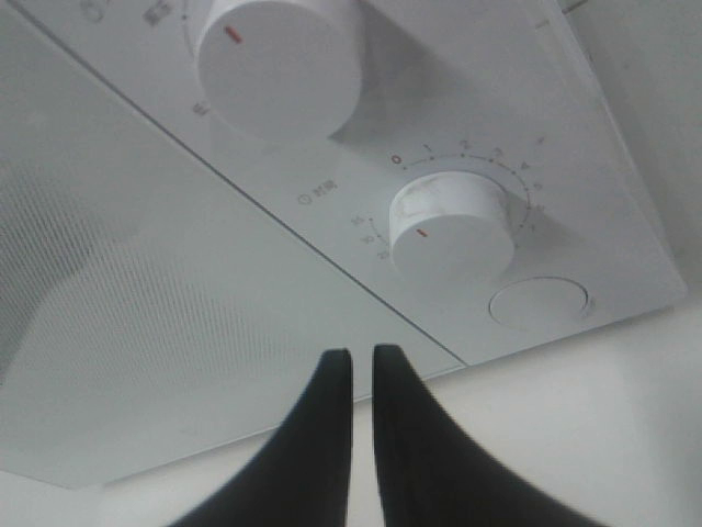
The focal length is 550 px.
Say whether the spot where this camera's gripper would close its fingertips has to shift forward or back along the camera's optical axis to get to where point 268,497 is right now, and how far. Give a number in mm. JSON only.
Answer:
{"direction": "back", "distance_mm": 51}

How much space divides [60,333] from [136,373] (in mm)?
42

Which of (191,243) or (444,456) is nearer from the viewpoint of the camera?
(444,456)

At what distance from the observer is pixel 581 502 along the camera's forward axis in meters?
0.206

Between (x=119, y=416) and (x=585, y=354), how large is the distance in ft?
0.795

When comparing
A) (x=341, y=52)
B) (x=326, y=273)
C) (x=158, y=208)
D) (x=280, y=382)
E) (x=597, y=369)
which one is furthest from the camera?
(x=280, y=382)

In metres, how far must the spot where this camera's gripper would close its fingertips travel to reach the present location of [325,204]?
0.076

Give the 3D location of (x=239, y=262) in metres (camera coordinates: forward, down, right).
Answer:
(0.196, 0.007, -0.040)

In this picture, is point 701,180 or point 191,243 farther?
point 701,180

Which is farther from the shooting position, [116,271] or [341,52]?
[116,271]

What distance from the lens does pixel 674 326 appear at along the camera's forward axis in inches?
8.62

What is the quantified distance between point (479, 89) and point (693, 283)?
0.147 meters

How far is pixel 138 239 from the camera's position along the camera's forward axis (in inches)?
7.44

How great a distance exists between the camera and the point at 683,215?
0.794 feet

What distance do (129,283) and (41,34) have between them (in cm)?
10.1

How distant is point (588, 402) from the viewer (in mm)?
225

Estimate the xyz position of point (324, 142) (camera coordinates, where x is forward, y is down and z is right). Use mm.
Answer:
(152, -28, -7)

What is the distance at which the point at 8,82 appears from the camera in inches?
5.66

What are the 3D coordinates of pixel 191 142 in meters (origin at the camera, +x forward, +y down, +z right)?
(0.155, -0.028, -0.045)

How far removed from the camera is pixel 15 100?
0.485ft

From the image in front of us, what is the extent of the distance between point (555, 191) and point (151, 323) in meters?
0.166

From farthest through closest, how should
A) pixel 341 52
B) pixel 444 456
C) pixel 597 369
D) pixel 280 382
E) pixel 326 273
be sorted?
pixel 280 382 > pixel 597 369 > pixel 326 273 > pixel 341 52 > pixel 444 456

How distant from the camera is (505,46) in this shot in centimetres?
12.9

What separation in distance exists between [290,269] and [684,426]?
0.152 meters

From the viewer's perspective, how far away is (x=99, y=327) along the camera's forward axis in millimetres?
234

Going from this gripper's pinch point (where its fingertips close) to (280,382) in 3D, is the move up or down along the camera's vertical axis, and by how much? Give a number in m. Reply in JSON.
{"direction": "down", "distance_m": 0.029}

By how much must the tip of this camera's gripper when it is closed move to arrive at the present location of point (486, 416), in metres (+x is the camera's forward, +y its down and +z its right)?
(0.134, 0.040, 0.057)
